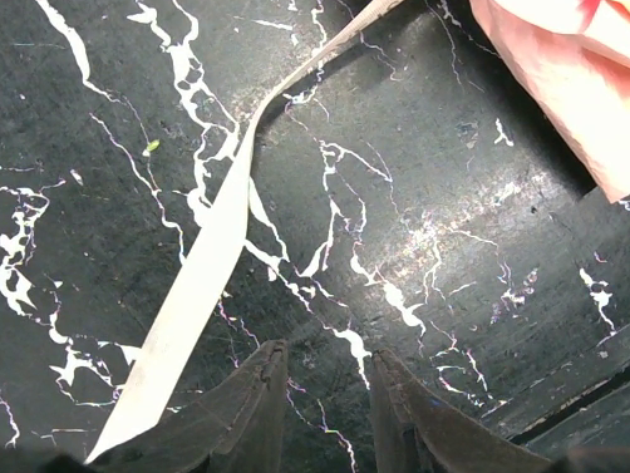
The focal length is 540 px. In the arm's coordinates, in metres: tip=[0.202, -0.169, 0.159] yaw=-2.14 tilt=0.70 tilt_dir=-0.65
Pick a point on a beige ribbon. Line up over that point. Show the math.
Beige ribbon: pixel (197, 287)
Where the gripper would land: (310, 276)
Gap right in the picture ≈ -0.061 m
Gap up in the picture ≈ -0.006 m
Picture right, in the arm's axes = (cos(yaw), sin(yaw)) = (cos(-2.14), sin(-2.14)) = (-0.539, -0.842)
Picture up, in the arm's axes = (-sin(yaw), cos(yaw)) = (0.842, -0.539)
Move = gap right × picture right + gap up × picture up = -0.061 × (-0.539, -0.842) + (-0.006) × (0.842, -0.539) = (0.028, 0.055) m
Target = tip + move = (0.202, -0.169) + (0.028, 0.055) = (0.230, -0.114) m
Distance to move = √(0.028² + 0.055²) = 0.062 m
Lined up before the move (within 0.02 m)? 0.062 ≥ 0.02, so no
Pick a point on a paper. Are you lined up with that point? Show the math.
Paper: pixel (626, 53)
Where the gripper would land: (310, 276)
Gap right in the picture ≈ 0.124 m
Gap up in the picture ≈ 0.099 m
Picture right, in the arm's axes = (cos(yaw), sin(yaw)) = (cos(-2.14), sin(-2.14)) = (-0.539, -0.842)
Picture up, in the arm's axes = (-sin(yaw), cos(yaw)) = (0.842, -0.539)
Move = gap right × picture right + gap up × picture up = 0.124 × (-0.539, -0.842) + 0.099 × (0.842, -0.539) = (0.017, -0.158) m
Target = tip + move = (0.202, -0.169) + (0.017, -0.158) = (0.219, -0.327) m
Distance to move = √(0.017² + (-0.158)²) = 0.159 m
Lined up (within 0.02 m)? 0.159 ≥ 0.02, so no
